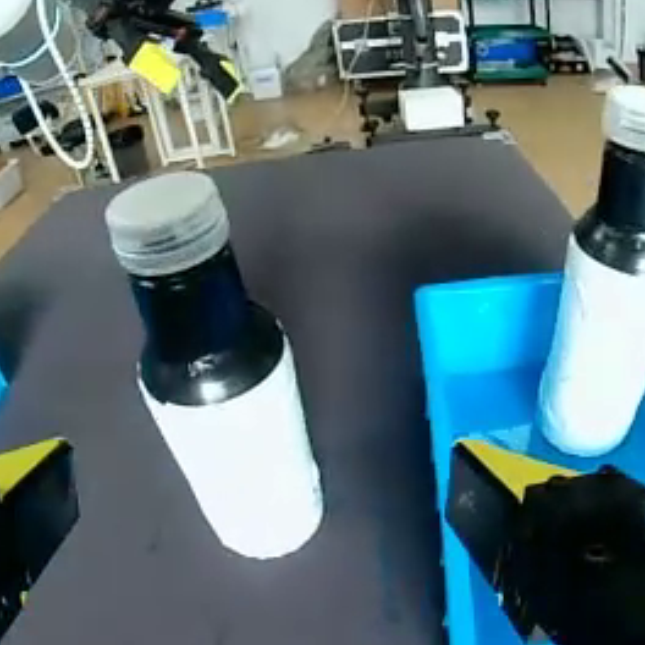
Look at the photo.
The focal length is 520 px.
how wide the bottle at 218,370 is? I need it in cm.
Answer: 6.0 cm
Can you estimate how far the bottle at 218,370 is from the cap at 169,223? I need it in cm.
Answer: 5.8 cm
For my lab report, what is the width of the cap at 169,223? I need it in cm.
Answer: 3.9 cm
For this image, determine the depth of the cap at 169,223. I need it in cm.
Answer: 15.9 cm
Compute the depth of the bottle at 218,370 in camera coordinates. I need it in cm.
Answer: 18.4 cm
